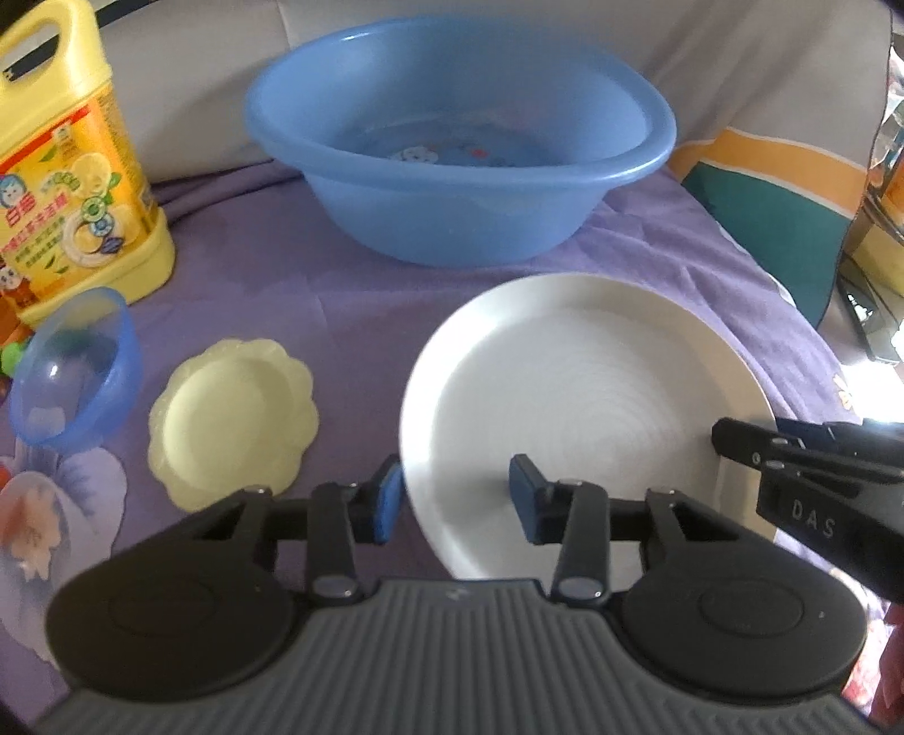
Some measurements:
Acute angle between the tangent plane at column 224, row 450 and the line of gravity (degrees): 88
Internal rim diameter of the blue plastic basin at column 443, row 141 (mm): 247
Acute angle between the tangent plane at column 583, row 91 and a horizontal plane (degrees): 74
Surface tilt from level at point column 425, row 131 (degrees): 12
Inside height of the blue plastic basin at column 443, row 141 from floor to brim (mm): 96
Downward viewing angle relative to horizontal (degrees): 58
